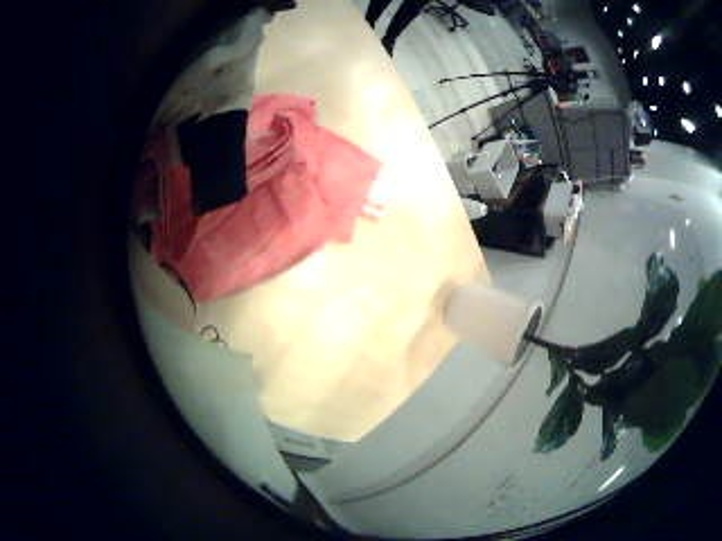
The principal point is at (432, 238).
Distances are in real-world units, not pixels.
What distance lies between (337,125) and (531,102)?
1.93 meters

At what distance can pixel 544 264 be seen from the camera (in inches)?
42.08

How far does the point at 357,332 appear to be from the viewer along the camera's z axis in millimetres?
294

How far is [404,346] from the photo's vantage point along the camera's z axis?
1.222ft

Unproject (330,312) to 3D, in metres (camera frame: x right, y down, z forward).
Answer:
(-0.184, 0.132, 0.258)

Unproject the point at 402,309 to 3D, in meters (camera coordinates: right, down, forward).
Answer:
(-0.068, 0.161, 0.358)

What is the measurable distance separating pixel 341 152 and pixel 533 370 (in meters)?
1.07

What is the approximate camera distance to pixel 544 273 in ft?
3.33

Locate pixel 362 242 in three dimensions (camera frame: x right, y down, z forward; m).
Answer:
(-0.126, 0.007, 0.285)

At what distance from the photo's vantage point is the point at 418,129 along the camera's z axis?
1.058 feet

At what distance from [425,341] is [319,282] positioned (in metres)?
0.32

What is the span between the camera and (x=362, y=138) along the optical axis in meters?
0.26

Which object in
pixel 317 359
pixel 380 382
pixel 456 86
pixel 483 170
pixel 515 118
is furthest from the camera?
pixel 515 118

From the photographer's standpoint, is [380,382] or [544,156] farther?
[544,156]

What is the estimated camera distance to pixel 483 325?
1.136 ft

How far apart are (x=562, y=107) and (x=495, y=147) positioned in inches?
37.88

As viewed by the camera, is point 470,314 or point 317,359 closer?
point 317,359

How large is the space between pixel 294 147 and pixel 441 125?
55.68 inches

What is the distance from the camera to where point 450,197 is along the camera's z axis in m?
0.40

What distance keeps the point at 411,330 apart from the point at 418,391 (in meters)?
0.73

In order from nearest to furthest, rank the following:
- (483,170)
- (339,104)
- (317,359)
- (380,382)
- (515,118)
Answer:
(339,104), (317,359), (380,382), (483,170), (515,118)

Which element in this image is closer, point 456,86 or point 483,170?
point 483,170

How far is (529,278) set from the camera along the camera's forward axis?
105.7cm
